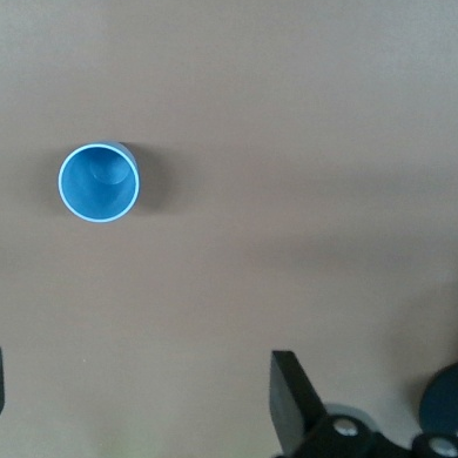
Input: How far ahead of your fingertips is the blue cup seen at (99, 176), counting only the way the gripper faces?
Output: Around 393 millimeters.
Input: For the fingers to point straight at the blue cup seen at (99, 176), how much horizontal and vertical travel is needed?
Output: Left 72 millimeters, up 37 millimeters.
